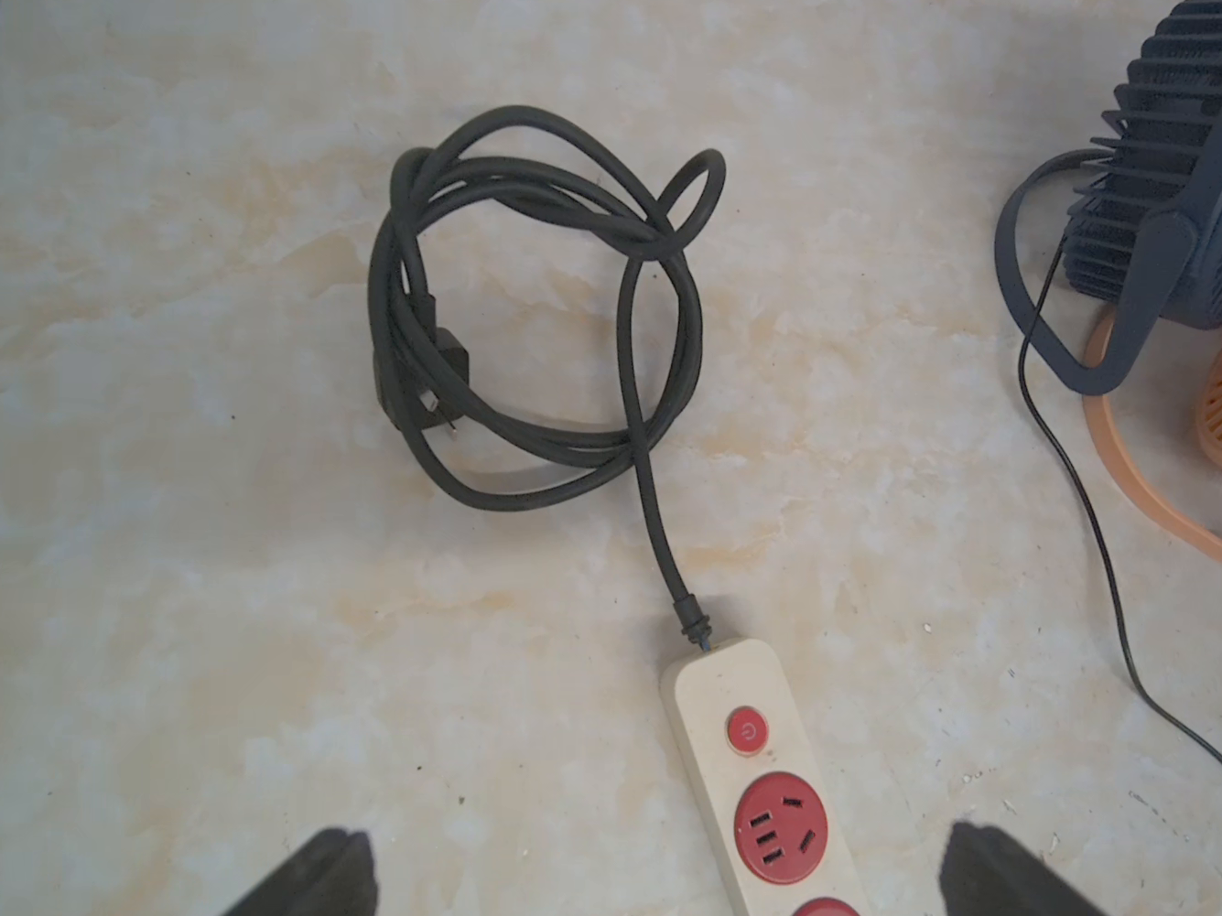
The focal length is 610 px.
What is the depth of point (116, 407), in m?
0.253
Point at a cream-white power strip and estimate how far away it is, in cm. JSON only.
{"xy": [793, 881], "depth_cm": 22.5}
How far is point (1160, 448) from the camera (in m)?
0.326
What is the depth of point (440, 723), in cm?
24.6
